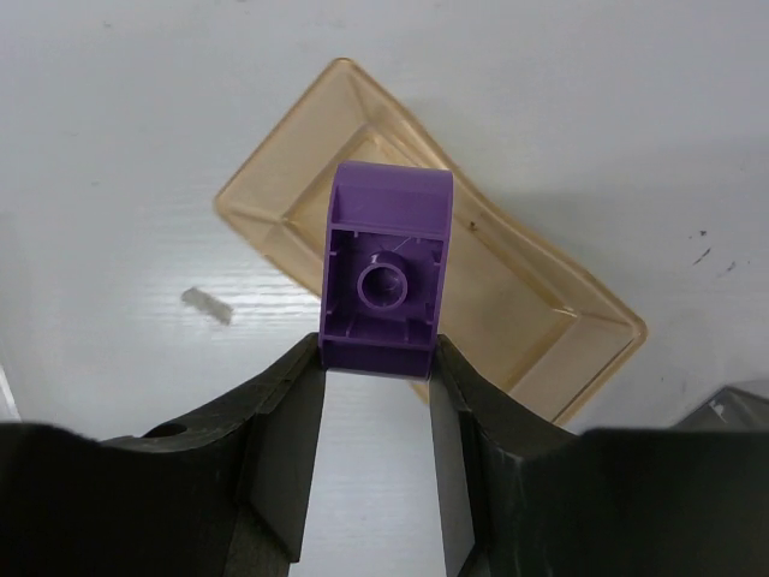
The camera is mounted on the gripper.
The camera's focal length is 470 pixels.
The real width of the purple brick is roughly 1.2 inches.
